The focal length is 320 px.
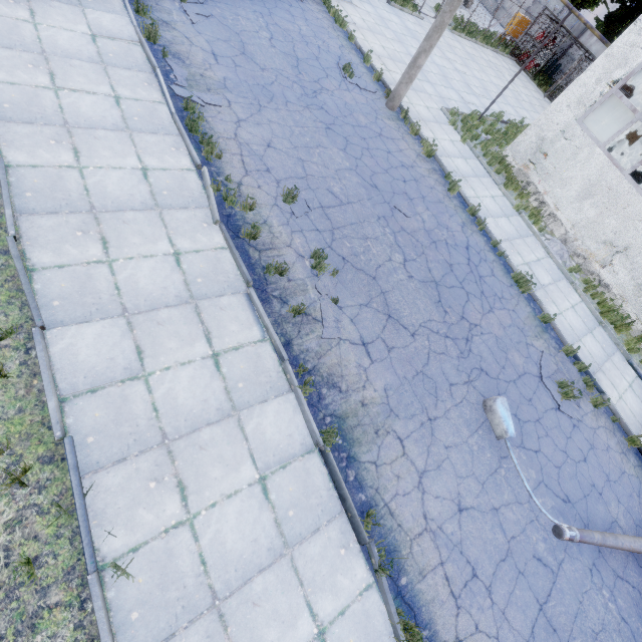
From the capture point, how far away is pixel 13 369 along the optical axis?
13.2 feet

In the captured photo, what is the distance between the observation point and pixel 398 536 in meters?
5.12

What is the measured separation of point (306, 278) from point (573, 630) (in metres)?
8.01

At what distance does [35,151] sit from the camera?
5406mm

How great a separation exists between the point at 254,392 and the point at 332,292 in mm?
2737

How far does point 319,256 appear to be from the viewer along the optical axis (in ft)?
23.0

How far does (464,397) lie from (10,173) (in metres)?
9.26

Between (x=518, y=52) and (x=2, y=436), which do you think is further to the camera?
(x=518, y=52)

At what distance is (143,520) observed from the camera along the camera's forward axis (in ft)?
12.8

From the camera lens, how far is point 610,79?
36.6ft

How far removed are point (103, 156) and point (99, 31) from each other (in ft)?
13.0

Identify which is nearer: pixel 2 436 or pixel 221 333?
pixel 2 436

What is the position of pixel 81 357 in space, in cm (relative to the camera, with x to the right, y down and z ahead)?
(-323, 49, 433)

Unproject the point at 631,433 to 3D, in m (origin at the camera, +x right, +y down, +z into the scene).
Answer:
(8.73, 3.17, 9.02)

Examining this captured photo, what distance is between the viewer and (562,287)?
1155cm

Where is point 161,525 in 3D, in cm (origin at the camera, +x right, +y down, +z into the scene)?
(-197, 251, 395)

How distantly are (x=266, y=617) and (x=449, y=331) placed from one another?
6440 mm

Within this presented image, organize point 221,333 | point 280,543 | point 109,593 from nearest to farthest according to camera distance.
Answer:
point 109,593 < point 280,543 < point 221,333

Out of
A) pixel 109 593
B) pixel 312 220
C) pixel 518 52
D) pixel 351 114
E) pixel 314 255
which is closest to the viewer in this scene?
pixel 109 593

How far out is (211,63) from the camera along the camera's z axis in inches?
339

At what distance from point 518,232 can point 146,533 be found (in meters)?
13.9

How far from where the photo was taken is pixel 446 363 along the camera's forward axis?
24.0 ft

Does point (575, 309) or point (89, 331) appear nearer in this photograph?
point (89, 331)
